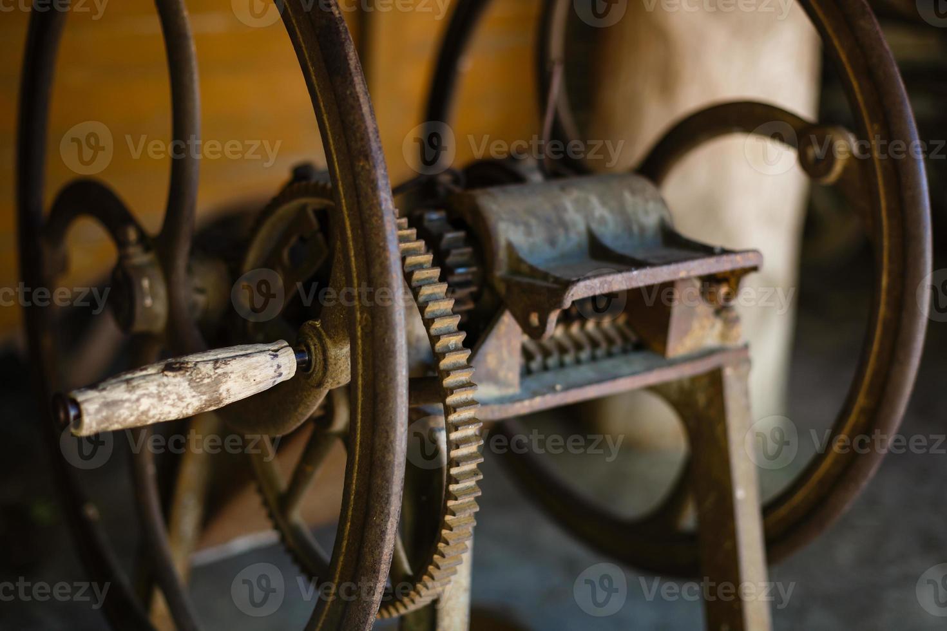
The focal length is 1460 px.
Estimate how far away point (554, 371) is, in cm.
93.9
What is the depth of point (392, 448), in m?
0.74
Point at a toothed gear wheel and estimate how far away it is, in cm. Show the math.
Pixel: (453, 433)
Opposite edges: (393, 614), (416, 232)
Span in pixels = √((416 − 393)² + (614 − 232)²) = 383 px
True span ≈ 21.1 cm
Distance = focal length × true span ÷ span in pixels = 1460 × 21.1 ÷ 383 = 80.4 cm
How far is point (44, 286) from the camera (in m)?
1.11
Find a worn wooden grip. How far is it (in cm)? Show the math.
Pixel: (179, 388)
Opposite edges: (66, 416), (294, 358)
Span in pixels = √((294 − 66)² + (416 − 358)²) = 235 px
True span ≈ 12.3 cm
Distance = focal length × true span ÷ span in pixels = 1460 × 12.3 ÷ 235 = 76.4 cm
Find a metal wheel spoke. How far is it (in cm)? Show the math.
Pixel: (307, 469)
Opposite edges: (285, 512), (326, 433)
Span in pixels = √((326 − 285)² + (512 − 433)²) = 89 px
True span ≈ 5.7 cm
Distance = focal length × true span ÷ span in pixels = 1460 × 5.7 ÷ 89 = 93.5 cm
